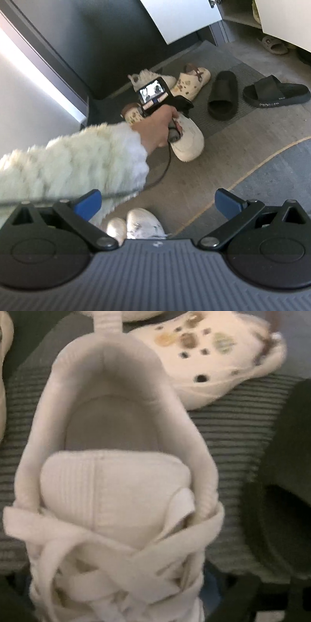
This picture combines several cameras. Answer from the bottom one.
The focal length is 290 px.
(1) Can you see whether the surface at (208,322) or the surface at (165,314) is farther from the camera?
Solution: The surface at (165,314), I'd say.
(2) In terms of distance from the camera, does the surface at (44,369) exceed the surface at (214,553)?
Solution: yes
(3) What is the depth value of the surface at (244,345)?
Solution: It's about 29.9 cm away.
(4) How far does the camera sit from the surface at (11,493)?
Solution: 25.2 cm or so.
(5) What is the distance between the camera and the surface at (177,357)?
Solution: I'd say 28.3 cm.
